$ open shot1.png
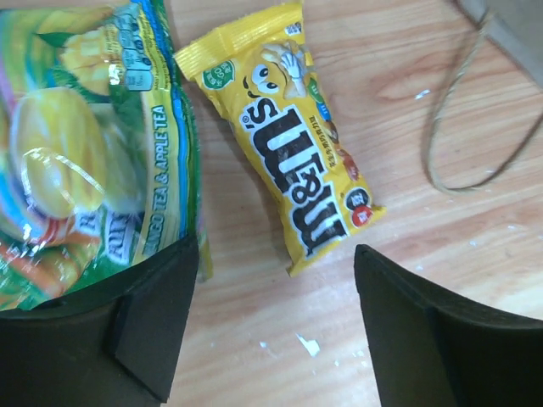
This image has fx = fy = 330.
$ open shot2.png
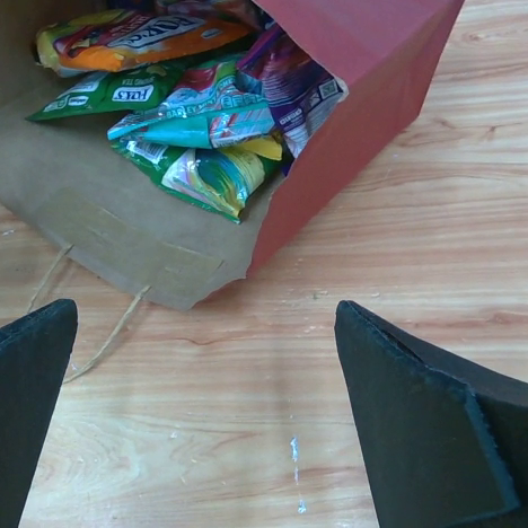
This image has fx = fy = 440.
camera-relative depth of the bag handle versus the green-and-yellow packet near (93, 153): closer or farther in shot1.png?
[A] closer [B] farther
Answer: B
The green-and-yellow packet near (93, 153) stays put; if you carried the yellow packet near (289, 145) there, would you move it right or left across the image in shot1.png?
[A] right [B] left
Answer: B
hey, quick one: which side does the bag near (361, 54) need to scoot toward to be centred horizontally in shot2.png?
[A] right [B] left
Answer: B
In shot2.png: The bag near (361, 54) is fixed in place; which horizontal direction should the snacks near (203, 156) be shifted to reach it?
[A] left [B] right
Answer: B
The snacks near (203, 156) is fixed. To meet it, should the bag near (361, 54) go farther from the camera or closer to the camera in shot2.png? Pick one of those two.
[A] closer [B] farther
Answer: B
